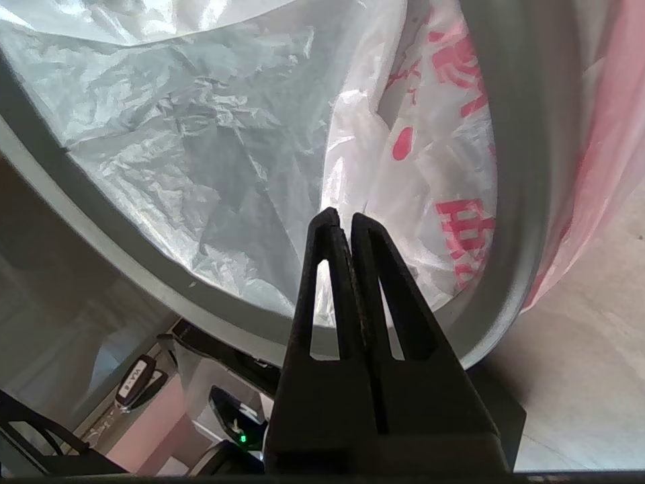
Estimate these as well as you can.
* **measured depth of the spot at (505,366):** 608 millimetres.
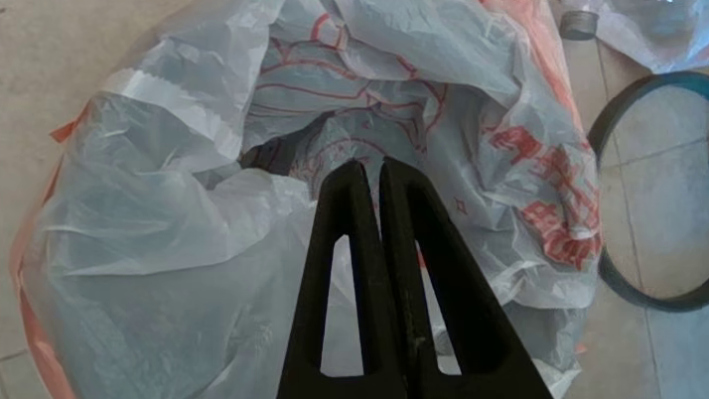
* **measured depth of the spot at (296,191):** 382 millimetres.
